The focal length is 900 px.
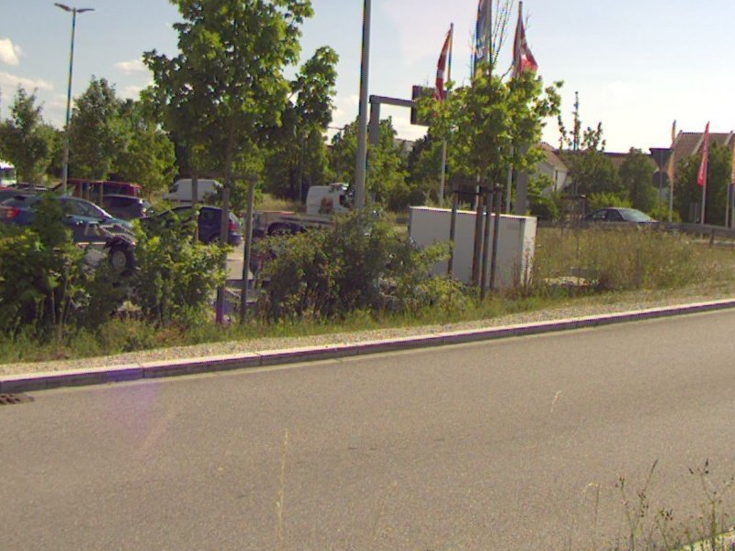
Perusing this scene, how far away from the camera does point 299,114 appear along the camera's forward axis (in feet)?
38.6

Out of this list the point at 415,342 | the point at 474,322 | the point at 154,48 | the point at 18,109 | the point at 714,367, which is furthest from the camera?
the point at 18,109

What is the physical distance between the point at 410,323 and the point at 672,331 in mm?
2789

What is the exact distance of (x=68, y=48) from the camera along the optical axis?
32.0 meters

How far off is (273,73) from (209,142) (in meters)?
1.41

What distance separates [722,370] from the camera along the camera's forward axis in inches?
305

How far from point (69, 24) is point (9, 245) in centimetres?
2550

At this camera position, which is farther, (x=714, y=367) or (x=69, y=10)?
(x=69, y=10)

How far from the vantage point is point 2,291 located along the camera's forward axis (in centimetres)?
926

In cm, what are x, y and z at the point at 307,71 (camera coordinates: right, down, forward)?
(-81, -261, 1177)

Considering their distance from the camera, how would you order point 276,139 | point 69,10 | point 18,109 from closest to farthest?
point 276,139, point 69,10, point 18,109

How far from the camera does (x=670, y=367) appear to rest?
7721mm

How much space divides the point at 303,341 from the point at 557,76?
7534 millimetres

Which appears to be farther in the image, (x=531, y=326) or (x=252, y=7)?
(x=252, y=7)

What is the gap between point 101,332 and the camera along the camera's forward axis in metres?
7.99

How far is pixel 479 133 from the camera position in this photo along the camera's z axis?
1325cm

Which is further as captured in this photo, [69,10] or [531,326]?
[69,10]

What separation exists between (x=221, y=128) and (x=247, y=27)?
50.2 inches

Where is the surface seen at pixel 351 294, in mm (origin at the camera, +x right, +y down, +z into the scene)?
(-229, 232, 11850)

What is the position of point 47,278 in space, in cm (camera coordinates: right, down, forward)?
(-292, 3, 806)

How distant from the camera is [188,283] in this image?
9.91m

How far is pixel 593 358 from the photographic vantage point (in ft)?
26.2

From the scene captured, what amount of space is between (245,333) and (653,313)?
15.8ft
